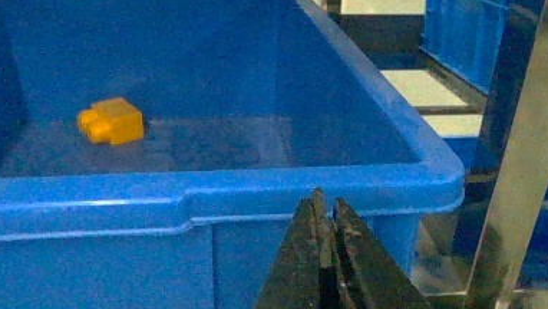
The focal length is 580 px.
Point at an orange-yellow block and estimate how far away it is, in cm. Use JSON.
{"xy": [112, 121], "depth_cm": 62.6}
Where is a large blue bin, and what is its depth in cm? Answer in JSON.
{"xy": [5, 269], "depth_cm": 22.0}
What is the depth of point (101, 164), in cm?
59.6
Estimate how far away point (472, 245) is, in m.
0.41
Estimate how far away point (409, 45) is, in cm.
113.5
